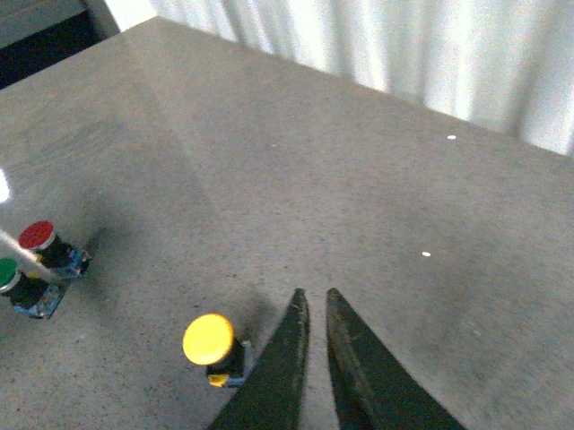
Operator: Find the depth of the green button. Give it in centimeters. A rough figure will do. Use a full sentence.
Robot: Looking through the camera, the green button is about 36 centimeters away.
Operator: What's the range from the camera to the spot at [137, 356]? Give it in centimeters. A rough figure will do. Use a full sentence.
Robot: From the lens, the spot at [137, 356] is about 34 centimeters away.
Operator: What distance separates the red button from the camera? Give it in centimeters. A rough figure will do. Use a full sentence.
Robot: The camera sees the red button at a depth of 39 centimeters.
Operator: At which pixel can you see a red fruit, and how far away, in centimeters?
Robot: I'd need a view that shows the red fruit, and this one doesn't.
Operator: Who is nearer to the camera, the spot at [416, 30] or the spot at [505, 27]? Use a full sentence.
Robot: Comparing the spot at [416, 30] with the spot at [505, 27], the nearer to the camera is the spot at [505, 27].
